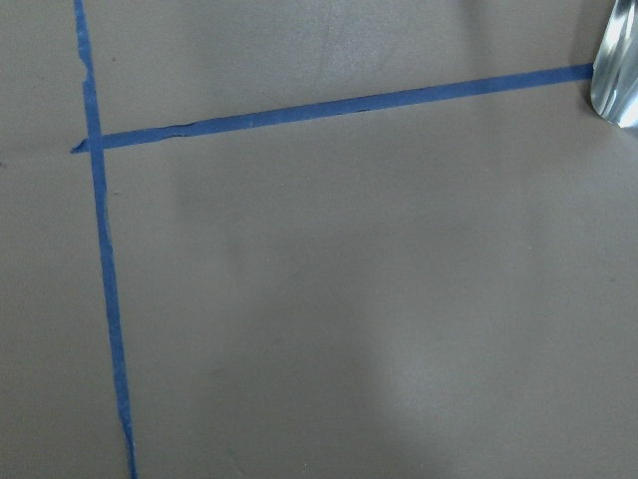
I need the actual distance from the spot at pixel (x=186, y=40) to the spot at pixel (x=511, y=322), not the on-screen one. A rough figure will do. 295 millimetres
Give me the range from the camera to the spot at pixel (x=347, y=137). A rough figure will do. 315 millimetres
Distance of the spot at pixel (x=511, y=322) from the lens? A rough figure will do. 308 millimetres
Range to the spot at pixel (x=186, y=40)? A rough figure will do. 323 millimetres
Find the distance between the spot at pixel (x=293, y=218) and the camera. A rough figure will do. 318 millimetres
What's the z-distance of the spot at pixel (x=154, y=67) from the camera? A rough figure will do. 324 millimetres
